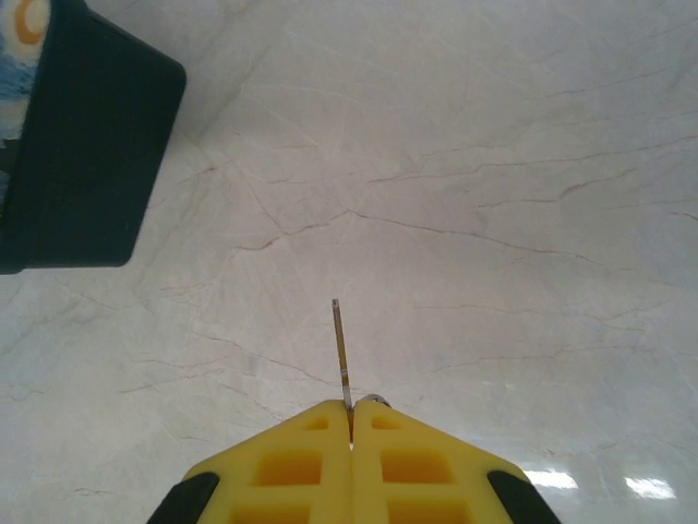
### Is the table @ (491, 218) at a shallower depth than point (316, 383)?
Yes.

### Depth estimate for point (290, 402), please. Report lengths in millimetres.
216 millimetres.

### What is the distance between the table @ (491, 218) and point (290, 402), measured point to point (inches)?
5.1 inches.

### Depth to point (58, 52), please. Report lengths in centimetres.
17.1 centimetres.

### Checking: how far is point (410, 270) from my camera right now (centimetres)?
19.4 centimetres.

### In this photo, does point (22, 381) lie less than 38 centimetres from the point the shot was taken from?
Yes.

